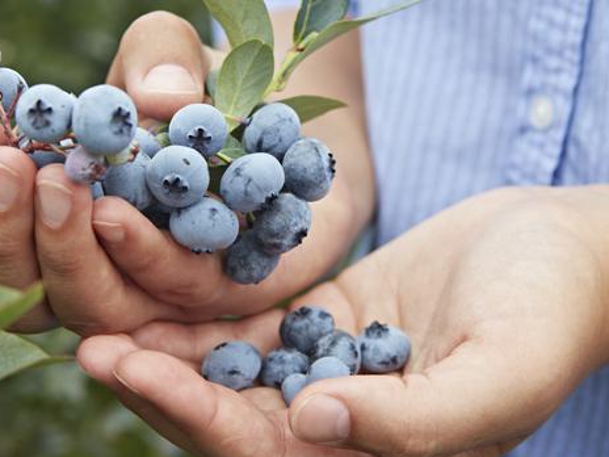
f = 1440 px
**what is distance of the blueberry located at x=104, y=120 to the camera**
About 37.7 centimetres.

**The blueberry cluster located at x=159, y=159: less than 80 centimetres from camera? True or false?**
True

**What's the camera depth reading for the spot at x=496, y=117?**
I'd say 58.5 centimetres.

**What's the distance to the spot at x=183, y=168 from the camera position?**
The spot at x=183, y=168 sits about 40.2 centimetres away.

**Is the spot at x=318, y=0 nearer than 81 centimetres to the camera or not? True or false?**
True

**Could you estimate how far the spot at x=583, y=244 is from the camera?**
Approximately 48.2 centimetres.

